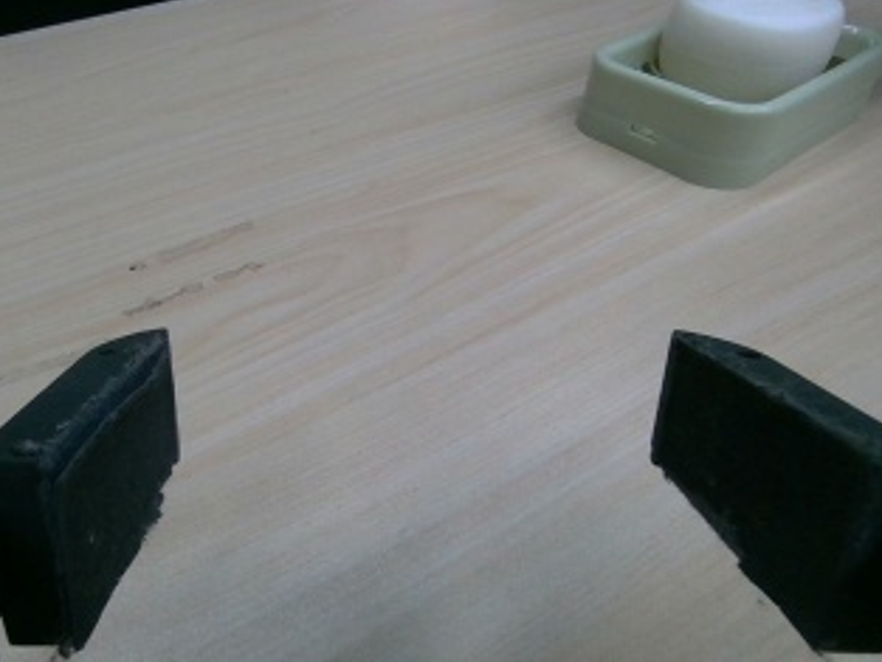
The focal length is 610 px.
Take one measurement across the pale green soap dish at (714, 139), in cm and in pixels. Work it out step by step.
Actual size ≈ 12.7 cm
Opposite edges: (581, 113), (863, 105)
Size in pixels = √((863 − 581)² + (113 − 105)²) = 282 px
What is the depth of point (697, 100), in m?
0.24
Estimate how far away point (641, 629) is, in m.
0.14
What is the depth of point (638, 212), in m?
0.24
